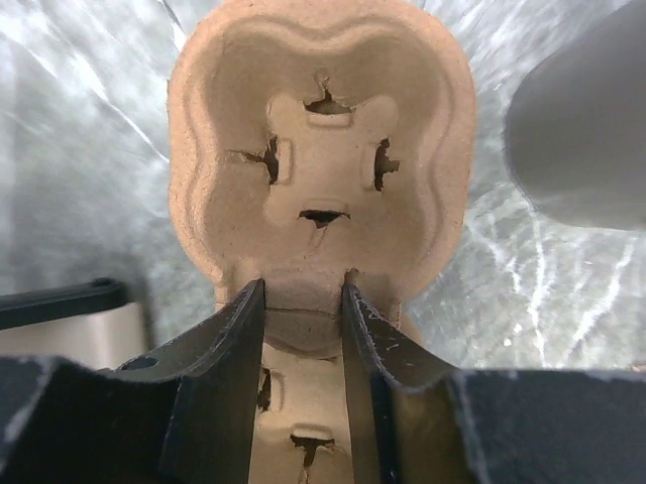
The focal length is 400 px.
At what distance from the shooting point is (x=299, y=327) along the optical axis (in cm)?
15.0

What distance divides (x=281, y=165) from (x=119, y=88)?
13.3cm

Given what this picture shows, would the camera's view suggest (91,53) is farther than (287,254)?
Yes

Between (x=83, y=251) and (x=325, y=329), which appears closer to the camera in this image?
(x=325, y=329)

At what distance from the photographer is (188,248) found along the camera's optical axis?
146mm

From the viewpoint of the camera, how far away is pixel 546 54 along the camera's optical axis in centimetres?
22.1

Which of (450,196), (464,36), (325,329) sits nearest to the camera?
(450,196)

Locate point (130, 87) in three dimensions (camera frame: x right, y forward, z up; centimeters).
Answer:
(-11.4, 23.3, 9.4)

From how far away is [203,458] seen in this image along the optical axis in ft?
0.23

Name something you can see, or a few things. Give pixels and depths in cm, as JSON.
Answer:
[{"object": "pulp cup carrier", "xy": [318, 151], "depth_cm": 17.0}]

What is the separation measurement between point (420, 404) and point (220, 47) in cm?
13.1

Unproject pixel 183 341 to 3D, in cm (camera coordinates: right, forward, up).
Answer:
(-3.1, 8.9, -2.2)

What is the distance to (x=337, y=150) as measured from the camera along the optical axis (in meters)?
0.17

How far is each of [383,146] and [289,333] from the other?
0.09 metres

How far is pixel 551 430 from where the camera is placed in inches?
1.21

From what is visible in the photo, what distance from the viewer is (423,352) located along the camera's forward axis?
8.3 cm

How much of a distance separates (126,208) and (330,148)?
5.64 inches

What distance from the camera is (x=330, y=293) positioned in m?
0.14
